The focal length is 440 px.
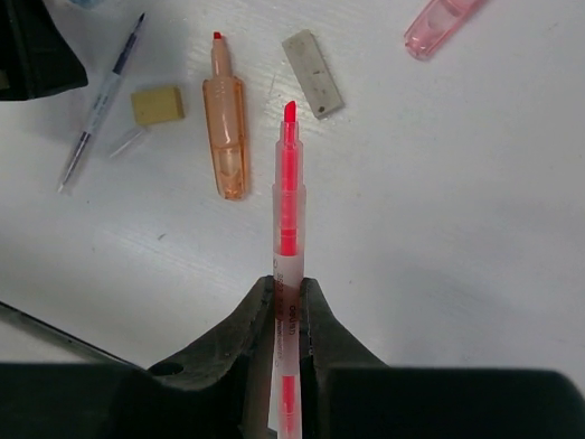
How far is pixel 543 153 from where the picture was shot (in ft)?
0.93

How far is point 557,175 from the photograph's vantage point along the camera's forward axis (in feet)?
0.93

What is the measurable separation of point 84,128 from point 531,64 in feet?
1.03

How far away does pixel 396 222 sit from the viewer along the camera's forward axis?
305mm

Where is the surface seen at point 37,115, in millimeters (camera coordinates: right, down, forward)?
(-193, -78, 337)

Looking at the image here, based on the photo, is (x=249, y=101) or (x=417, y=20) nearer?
(x=417, y=20)

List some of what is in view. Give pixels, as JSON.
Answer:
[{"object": "pink marker", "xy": [288, 196]}]

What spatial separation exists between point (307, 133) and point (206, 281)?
0.437ft

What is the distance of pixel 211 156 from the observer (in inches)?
12.57

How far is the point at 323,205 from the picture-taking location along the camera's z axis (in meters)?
0.31

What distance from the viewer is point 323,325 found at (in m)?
0.10

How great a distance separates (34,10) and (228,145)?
0.433 feet

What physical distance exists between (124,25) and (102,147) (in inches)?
3.48

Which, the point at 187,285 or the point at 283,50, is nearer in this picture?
the point at 283,50

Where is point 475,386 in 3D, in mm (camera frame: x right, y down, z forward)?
(14, 13, 33)

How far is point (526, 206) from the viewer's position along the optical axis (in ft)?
0.95

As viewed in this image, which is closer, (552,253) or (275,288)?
(275,288)

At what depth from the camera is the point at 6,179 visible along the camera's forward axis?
34.9cm
